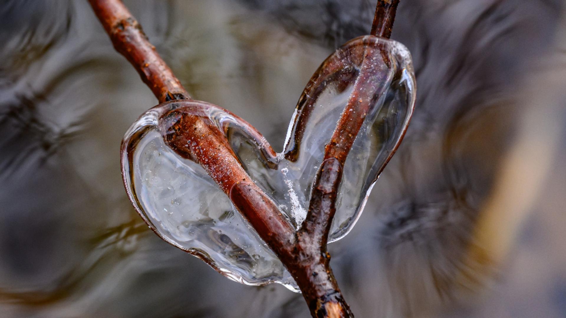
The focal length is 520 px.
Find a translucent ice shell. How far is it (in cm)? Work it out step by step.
Location: (275, 173)
Edges: (148, 223), (413, 87)
Apparent size = √((413 − 148)² + (223 − 87)²) = 298 px
Actual size ≈ 5.2 cm
Distance from the camera = focal length × actual size / apparent size = 520 × 5.2 / 298 = 9.1 cm
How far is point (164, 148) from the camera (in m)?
0.090
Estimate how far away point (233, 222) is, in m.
0.091
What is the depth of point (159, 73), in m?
0.098
